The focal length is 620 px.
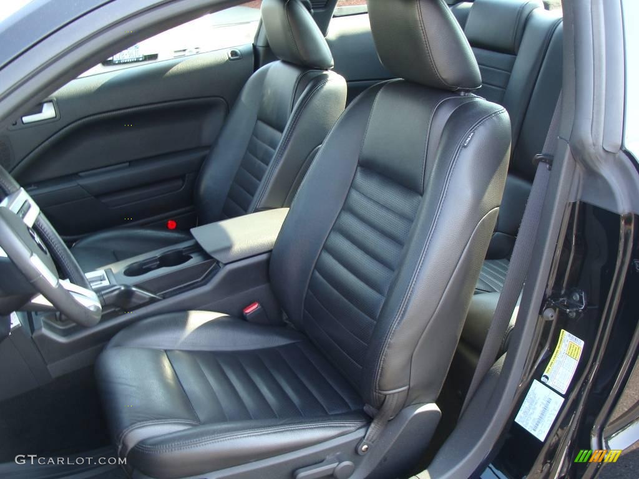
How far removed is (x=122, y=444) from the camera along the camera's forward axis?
129 cm

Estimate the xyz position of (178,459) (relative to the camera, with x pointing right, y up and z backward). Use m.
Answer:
(-0.28, -0.44, -1.22)

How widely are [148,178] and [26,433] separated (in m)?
1.27

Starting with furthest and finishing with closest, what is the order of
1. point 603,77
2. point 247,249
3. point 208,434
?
point 247,249 → point 208,434 → point 603,77

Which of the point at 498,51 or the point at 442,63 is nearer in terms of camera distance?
the point at 442,63

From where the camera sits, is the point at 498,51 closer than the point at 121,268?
No

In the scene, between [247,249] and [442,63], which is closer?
[442,63]

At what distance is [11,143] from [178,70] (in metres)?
0.74

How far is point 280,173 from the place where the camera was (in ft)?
7.25

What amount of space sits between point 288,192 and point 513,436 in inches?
49.0

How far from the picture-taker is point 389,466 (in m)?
1.42

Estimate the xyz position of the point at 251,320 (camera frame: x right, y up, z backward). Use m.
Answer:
(-0.21, -0.25, -1.88)

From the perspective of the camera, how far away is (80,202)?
8.39 ft

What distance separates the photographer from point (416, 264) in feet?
4.18

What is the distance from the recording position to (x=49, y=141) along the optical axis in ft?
8.06

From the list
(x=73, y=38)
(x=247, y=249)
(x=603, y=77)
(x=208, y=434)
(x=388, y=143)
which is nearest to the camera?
(x=73, y=38)

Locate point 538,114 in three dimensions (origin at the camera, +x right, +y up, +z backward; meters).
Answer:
(0.77, 0.44, -2.17)

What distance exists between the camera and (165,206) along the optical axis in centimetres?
276

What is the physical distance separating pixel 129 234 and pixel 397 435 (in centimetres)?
145

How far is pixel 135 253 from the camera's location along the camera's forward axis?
2.32 meters

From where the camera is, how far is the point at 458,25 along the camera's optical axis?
131cm

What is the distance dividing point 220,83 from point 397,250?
5.52ft

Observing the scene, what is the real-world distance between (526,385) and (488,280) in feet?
2.28
